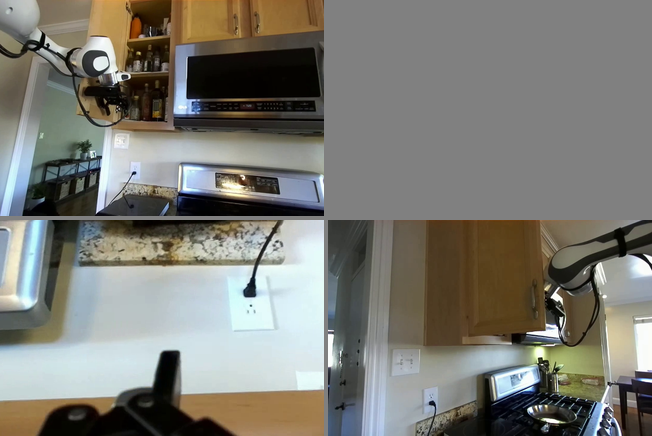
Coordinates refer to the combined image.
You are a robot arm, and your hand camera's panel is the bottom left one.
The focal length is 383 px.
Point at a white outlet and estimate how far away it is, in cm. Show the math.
Location: (251, 318)
Edge pixels: (229, 304), (271, 301)
Apparent size = √((271 - 229)² + (304 - 301)²) = 42 px
Real size ≈ 8.4 cm
Depth = focal length · real size / apparent size = 383 · 8.4 / 42 = 76.6 cm
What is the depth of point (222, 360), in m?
0.684
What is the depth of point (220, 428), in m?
0.096
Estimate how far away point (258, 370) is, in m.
0.679
